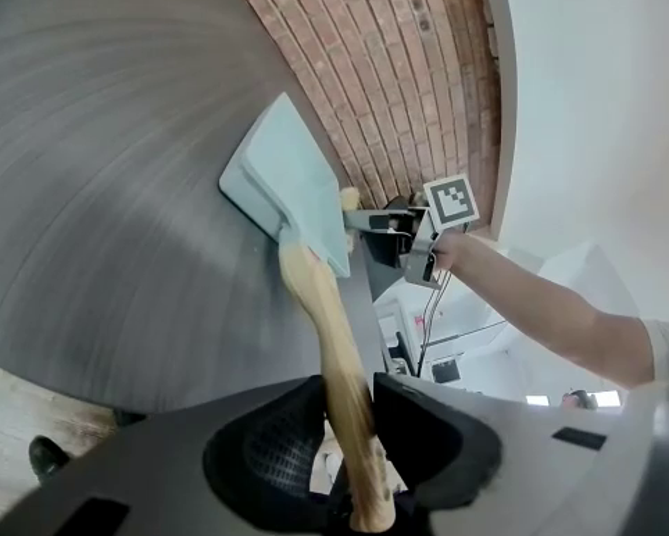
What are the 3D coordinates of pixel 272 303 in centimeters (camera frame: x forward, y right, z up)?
(15.0, -4.5, -2.6)

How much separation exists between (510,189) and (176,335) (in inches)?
45.96

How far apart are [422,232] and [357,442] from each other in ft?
0.790

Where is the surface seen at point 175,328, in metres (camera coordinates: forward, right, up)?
(0.076, -0.068, -0.025)

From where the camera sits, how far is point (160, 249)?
80 millimetres

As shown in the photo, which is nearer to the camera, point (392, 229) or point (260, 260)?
point (260, 260)

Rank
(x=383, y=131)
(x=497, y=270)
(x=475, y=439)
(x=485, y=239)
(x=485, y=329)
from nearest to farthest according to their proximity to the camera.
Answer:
(x=475, y=439) → (x=497, y=270) → (x=383, y=131) → (x=485, y=239) → (x=485, y=329)

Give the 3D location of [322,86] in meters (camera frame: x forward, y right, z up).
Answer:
(0.557, -0.044, 0.580)

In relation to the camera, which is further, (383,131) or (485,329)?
(485,329)

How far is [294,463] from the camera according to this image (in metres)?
0.066

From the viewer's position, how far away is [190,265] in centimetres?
9.5

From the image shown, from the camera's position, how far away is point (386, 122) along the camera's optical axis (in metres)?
0.668

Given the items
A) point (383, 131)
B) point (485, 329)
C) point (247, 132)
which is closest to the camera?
point (247, 132)

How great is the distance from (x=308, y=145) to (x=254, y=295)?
241 mm

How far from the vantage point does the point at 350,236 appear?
12.50 inches

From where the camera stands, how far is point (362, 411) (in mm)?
89

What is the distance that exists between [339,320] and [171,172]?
0.403 ft

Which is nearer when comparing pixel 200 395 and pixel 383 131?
pixel 200 395

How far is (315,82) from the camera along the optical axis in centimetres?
54.4

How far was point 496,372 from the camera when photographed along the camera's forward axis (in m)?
2.976

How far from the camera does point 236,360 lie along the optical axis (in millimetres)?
102

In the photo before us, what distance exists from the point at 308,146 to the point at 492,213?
1.252m

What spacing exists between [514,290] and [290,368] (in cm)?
30.1
